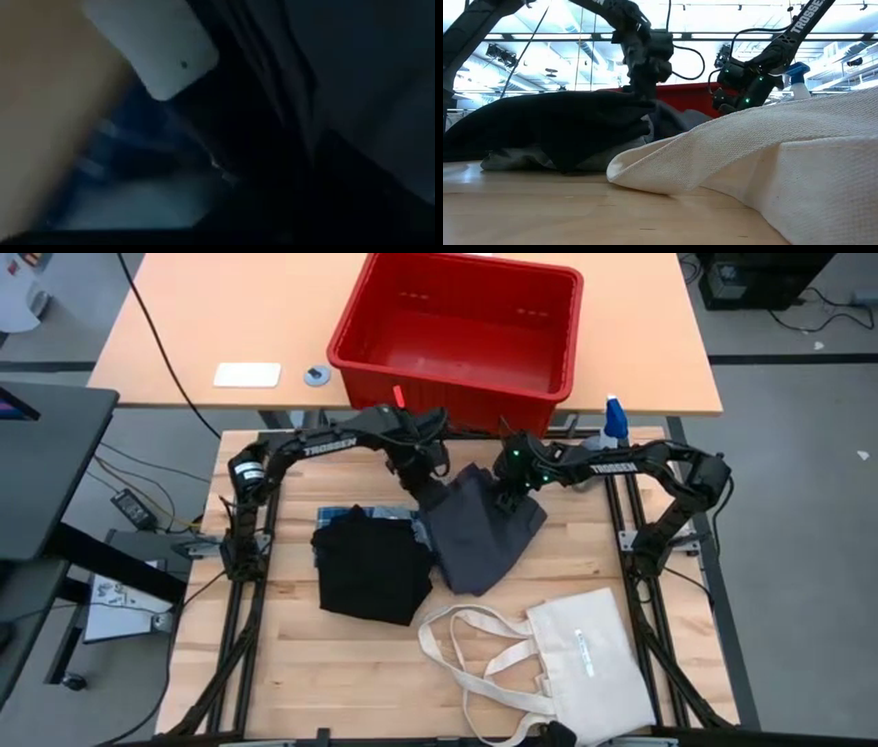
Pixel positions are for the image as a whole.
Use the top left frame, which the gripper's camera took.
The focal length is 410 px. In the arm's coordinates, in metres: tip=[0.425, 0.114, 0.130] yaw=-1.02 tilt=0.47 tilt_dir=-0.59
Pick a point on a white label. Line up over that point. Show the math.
White label: at (152, 35)
Spot straight below the gripper: (221, 93)
Gap right in the image ≈ -0.027 m
Gap up in the image ≈ 0.027 m
Image right, in the arm's axes = (cos(yaw), sin(yaw)) = (cos(-1.02), sin(-1.02)) = (0.523, -0.852)
Image up, in the arm's axes = (-sin(yaw), cos(yaw)) = (0.852, 0.523)
Move = gap right · image right + gap up · image up = -0.027 · (0.523, -0.852) + 0.027 · (0.852, 0.523) = (0.009, 0.037) m
Goal = tip + move = (0.425, 0.114) + (0.009, 0.037) = (0.434, 0.151) m
Distance to move = √(0.009² + 0.037²) = 0.038 m
Lined up to begin with (within 0.02 m)? 0.038 ≥ 0.02, so no
